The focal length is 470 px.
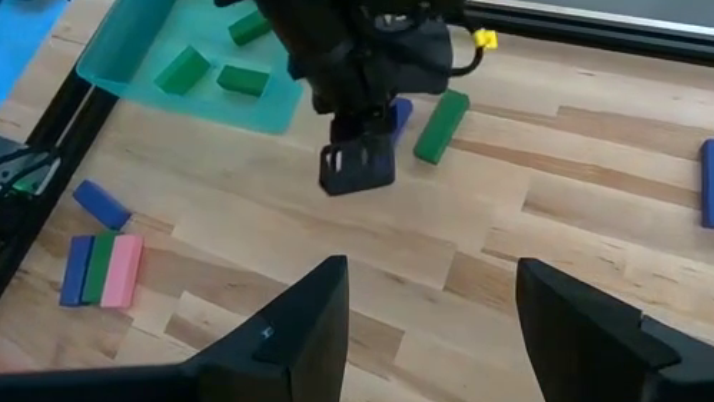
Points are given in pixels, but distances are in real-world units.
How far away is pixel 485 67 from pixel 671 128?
0.183m

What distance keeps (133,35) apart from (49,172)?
193 millimetres

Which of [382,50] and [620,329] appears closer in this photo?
[620,329]

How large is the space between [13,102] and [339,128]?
542 mm

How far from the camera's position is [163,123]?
0.576 metres

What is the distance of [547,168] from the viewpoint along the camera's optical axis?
16.17 inches

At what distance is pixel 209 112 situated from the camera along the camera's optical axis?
20.75 inches

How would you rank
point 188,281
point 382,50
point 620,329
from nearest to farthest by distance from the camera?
point 620,329 → point 382,50 → point 188,281

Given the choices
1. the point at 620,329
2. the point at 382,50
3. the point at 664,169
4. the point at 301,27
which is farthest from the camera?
the point at 664,169

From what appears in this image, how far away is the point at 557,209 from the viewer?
0.396 metres

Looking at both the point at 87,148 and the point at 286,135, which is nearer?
the point at 286,135

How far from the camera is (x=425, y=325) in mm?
401

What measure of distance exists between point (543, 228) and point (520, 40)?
20.1 cm

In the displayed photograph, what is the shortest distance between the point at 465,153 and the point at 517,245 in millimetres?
102

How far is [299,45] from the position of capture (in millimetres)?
307

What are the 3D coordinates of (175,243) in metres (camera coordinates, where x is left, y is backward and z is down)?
(0.191, -0.512, 0.045)

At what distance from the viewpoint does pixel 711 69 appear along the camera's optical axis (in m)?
0.391

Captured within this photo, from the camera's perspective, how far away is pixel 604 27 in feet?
1.396

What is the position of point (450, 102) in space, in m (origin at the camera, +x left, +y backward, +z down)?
(-0.092, -0.449, -0.097)

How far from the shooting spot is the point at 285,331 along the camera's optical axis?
70 millimetres

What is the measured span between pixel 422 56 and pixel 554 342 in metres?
0.283

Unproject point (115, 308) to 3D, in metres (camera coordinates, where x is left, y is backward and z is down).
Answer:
(0.250, -0.508, 0.112)
